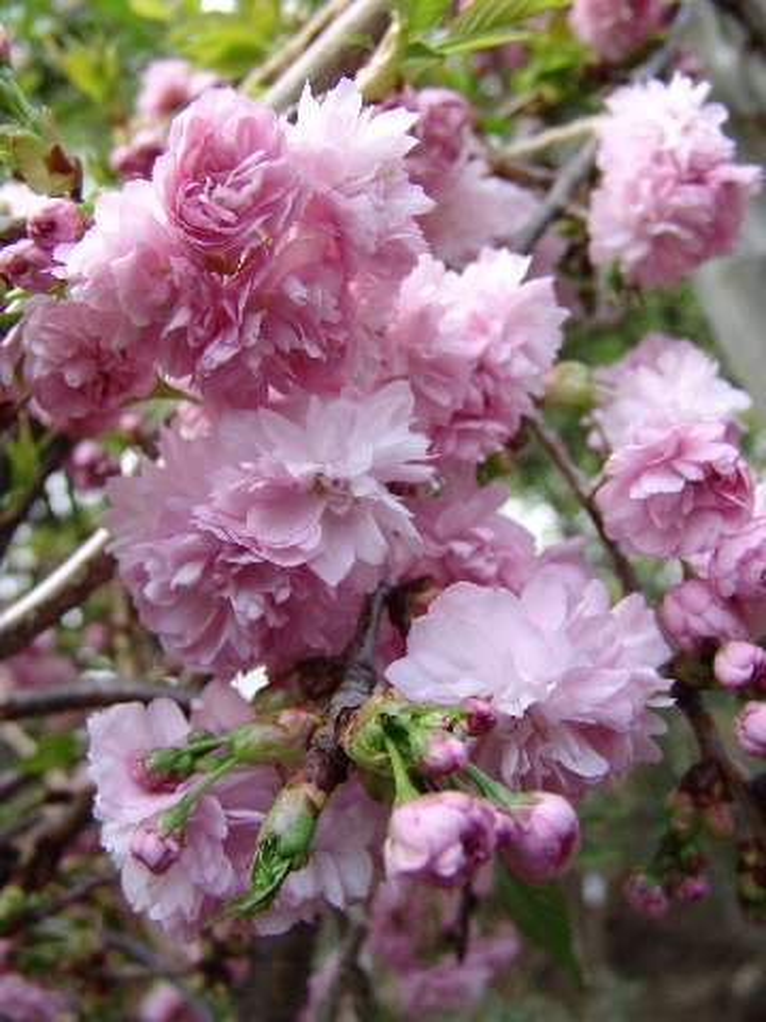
Input: the pale pink flower at (x=543, y=678) how wide
Measure in centimeters. Digits only.
Output: 4
Input: Quick one: is the dark pink bud at (x=439, y=839) under 3 cm wide?
Output: yes
Input: Could you figure out which of the dark pink bud at (x=439, y=839) and the brown branch at (x=581, y=497) is farther away?
Output: brown branch
Input: Looking at this photo, what's the depth of the pink flower bunch at (x=260, y=243) in centimeters? Digits only.
Output: 24
